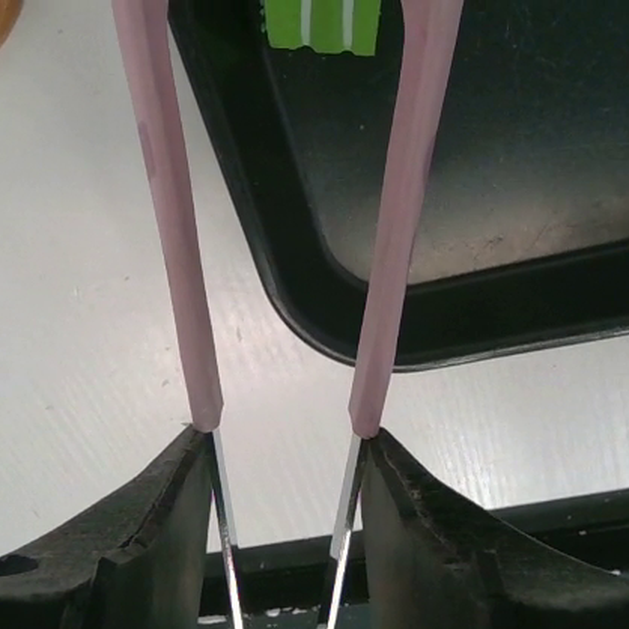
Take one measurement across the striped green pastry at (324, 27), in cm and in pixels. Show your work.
True size ≈ 2.8 cm
Edges: (267, 27), (376, 27)
Size in the image = 376 - 267 = 109 px
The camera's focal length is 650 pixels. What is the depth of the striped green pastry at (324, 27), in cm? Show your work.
Depth = focal length · true size / size in the image = 650 · 2.8 / 109 = 16.7 cm
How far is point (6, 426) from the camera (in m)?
0.264
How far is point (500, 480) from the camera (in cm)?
24.6
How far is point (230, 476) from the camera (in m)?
0.263
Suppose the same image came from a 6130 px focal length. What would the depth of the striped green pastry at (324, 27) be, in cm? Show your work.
Depth = focal length · true size / size in the image = 6130 · 2.8 / 109 = 157.5 cm
